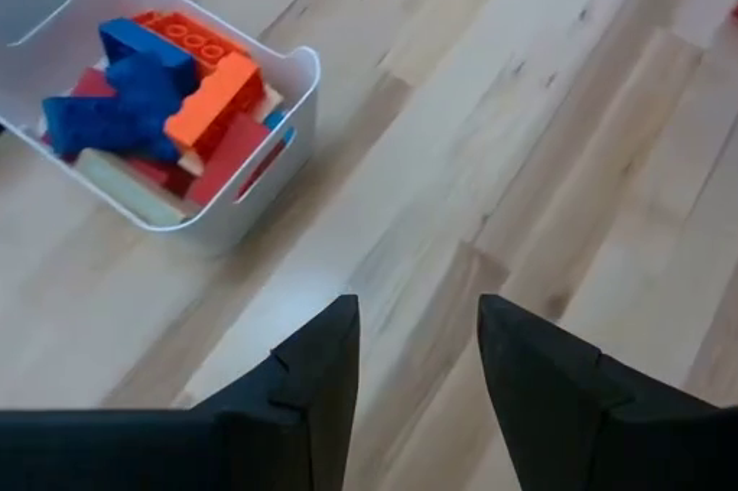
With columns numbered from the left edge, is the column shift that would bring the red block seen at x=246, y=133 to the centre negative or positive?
positive
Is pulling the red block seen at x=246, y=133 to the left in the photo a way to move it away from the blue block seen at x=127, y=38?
no
